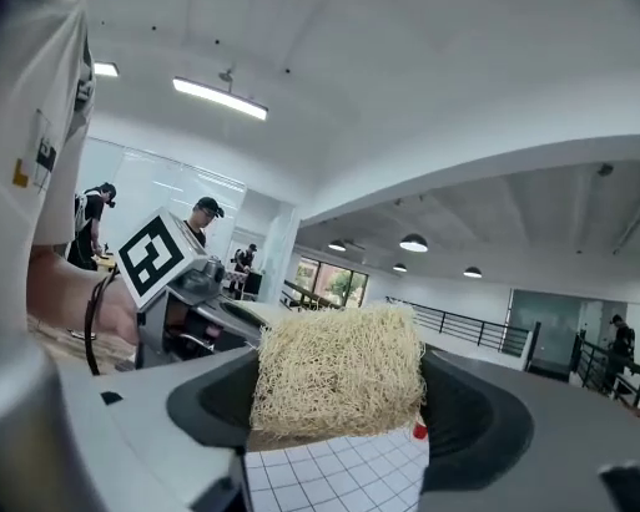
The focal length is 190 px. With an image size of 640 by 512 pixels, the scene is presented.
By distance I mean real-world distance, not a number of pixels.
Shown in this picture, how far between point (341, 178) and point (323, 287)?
3.620 m

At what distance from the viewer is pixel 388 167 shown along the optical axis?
1.647 meters

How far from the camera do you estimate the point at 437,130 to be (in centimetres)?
121.0

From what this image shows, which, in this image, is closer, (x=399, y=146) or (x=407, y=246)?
(x=399, y=146)

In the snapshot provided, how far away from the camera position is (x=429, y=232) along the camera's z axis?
413.7cm

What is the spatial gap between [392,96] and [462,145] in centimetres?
135.1

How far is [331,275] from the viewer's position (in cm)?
552.4

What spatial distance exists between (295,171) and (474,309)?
5219mm

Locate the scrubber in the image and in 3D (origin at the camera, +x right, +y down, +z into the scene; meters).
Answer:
[337,366], at (0.006, 0.046, 0.072)

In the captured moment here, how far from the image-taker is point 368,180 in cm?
190.1

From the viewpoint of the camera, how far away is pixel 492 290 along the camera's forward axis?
351.0 cm

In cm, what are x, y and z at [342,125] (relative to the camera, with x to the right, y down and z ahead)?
(28.3, -191.2, 245.9)

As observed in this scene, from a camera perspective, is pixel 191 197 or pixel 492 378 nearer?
pixel 492 378

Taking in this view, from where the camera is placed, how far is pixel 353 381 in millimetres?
66

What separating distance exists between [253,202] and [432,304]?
529.5 centimetres

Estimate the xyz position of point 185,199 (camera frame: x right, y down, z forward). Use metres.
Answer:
(-2.110, -0.877, 2.648)

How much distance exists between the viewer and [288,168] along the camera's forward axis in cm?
312.1

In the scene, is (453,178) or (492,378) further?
(453,178)
